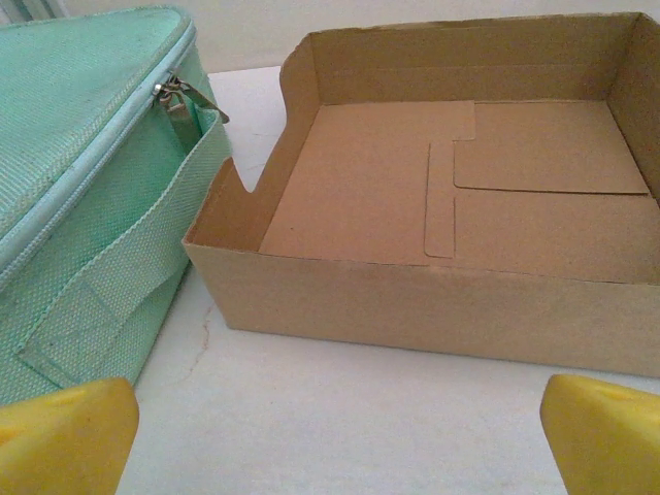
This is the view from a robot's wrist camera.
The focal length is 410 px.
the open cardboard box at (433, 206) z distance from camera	0.226 metres
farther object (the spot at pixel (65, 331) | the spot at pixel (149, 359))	the spot at pixel (149, 359)
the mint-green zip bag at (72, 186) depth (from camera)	0.136 metres
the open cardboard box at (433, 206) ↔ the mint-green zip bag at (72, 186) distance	0.170 metres
